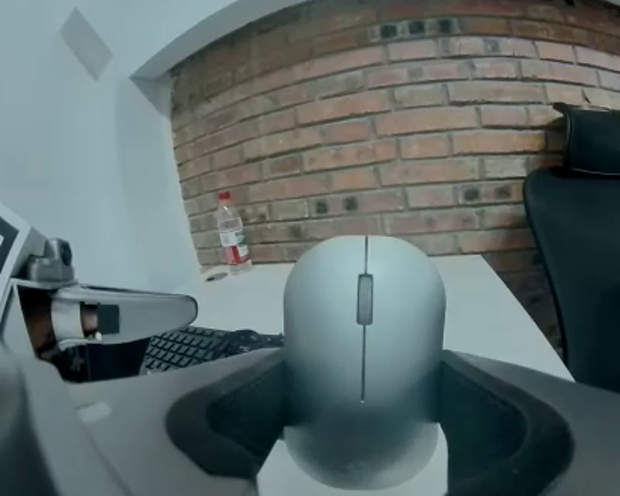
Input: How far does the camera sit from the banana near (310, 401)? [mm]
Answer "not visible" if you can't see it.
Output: not visible
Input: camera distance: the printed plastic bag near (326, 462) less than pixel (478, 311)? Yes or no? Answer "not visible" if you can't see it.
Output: not visible
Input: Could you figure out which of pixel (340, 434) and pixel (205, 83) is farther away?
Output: Pixel (205, 83) is more distant.
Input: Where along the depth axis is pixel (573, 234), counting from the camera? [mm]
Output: It's 227 millimeters away.
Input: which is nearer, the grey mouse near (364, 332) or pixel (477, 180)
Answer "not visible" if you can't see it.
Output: Should be the grey mouse near (364, 332).
